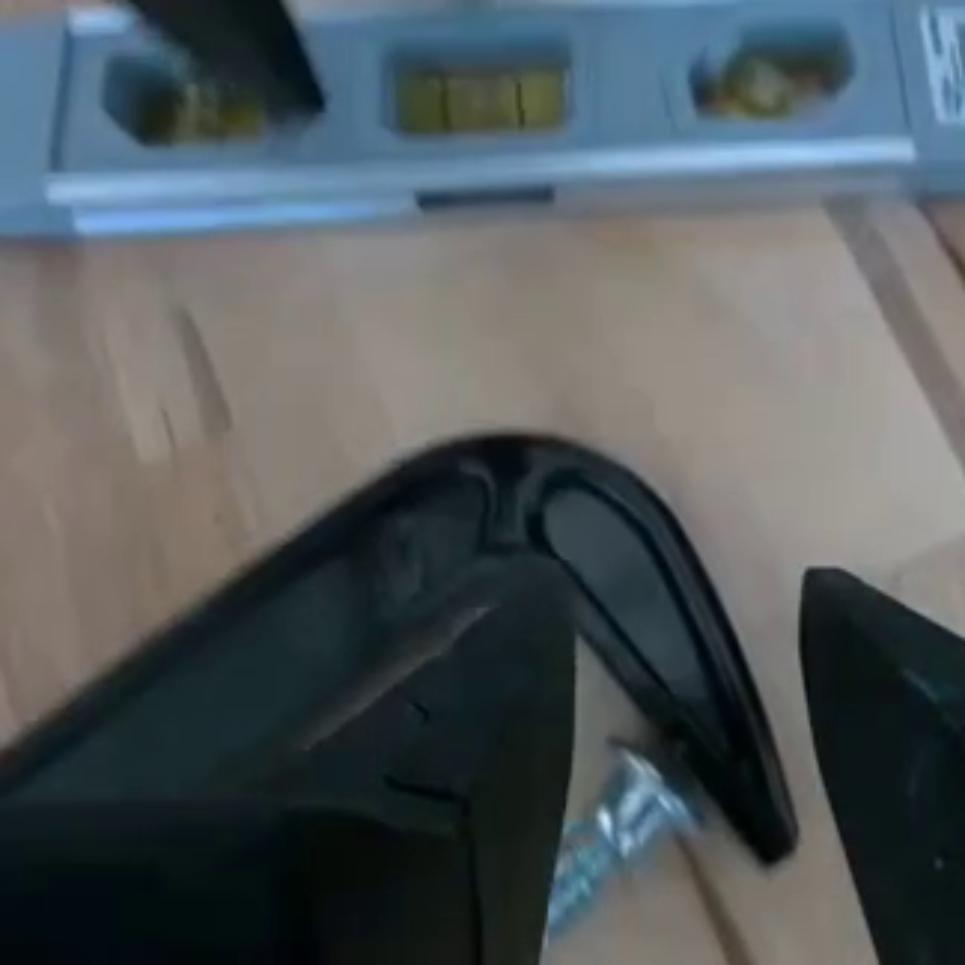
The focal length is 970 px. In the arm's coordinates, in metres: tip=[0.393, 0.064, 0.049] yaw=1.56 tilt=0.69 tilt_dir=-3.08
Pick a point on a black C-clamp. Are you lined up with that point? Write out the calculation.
Black C-clamp: at (597, 564)
Spot straight below the gripper: (686, 635)
Gap right in the image ≈ -0.014 m
Gap up in the image ≈ 0.011 m
Image right, in the arm's axes = (cos(yaw), sin(yaw)) = (cos(1.56), sin(1.56)) = (0.011, 1.000)
Image up, in the arm's axes = (-sin(yaw), cos(yaw)) = (-1.000, 0.011)
Move = gap right * image right + gap up * image up = -0.014 * (0.011, 1.000) + 0.011 * (-1.000, 0.011) = (-0.011, -0.014) m
New position = tip + move = (0.393, 0.064) + (-0.011, -0.014) = (0.382, 0.050) m
Length of the move = sqrt((-0.011)^2 + (-0.014)^2) = 0.018 m
Lined up (within 0.02 m)? 0.018 < 0.02, so yes
